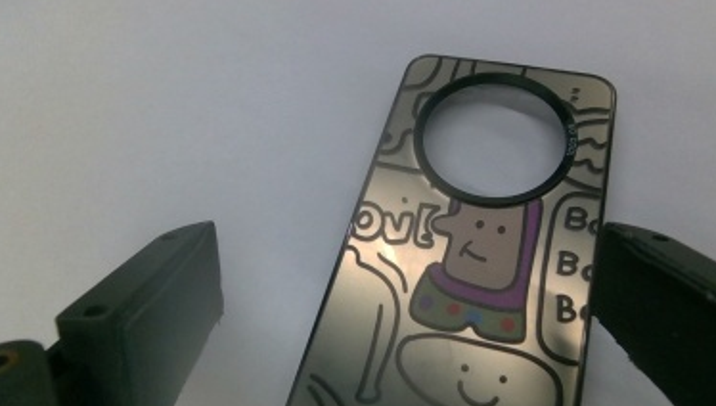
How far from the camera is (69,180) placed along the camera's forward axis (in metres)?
0.188

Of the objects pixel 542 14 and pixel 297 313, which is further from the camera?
pixel 542 14

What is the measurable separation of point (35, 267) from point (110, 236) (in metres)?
0.033

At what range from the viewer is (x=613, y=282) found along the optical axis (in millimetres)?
83

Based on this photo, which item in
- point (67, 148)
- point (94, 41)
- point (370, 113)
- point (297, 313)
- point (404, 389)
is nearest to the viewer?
point (404, 389)

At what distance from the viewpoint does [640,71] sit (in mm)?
157

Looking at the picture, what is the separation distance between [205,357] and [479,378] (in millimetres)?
91

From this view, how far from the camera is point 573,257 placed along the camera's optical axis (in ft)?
0.421

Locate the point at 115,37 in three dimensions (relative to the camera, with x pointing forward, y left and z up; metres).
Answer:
(0.223, 0.128, 0.087)

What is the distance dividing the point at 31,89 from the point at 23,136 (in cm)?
3.1

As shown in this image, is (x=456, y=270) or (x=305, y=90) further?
(x=305, y=90)

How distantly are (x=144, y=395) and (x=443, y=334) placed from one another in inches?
3.38

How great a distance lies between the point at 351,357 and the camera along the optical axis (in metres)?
0.128

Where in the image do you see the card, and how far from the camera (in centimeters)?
[479,270], 13.1 centimeters

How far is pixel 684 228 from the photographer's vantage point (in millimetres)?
130

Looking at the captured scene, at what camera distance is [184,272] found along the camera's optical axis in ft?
0.251

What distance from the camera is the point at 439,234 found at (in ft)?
0.456

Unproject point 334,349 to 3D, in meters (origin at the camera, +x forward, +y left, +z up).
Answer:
(0.129, 0.007, -0.046)
